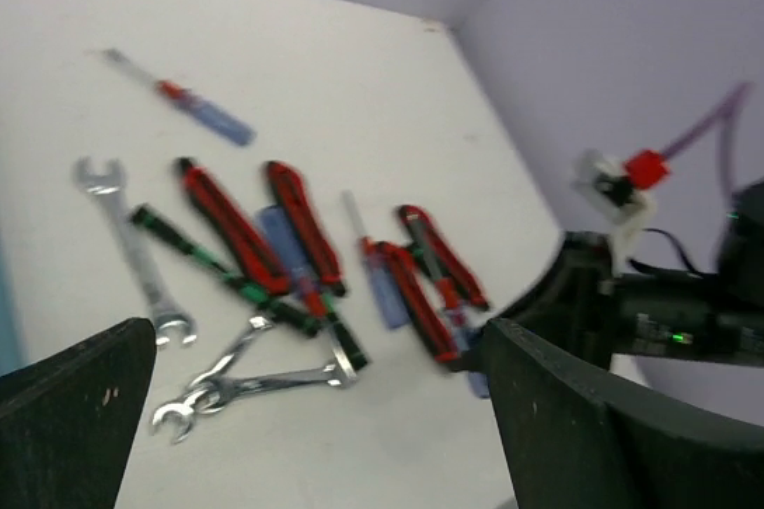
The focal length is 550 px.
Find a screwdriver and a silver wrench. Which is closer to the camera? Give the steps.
Screwdriver: at (208, 114), depth ≈ 53.9 cm
Silver wrench: at (104, 185), depth ≈ 45.0 cm
Comparison: 45.0 < 53.9
Closer: silver wrench
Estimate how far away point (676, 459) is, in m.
0.065
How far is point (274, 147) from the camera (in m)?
0.578
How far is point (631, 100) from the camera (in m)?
0.776
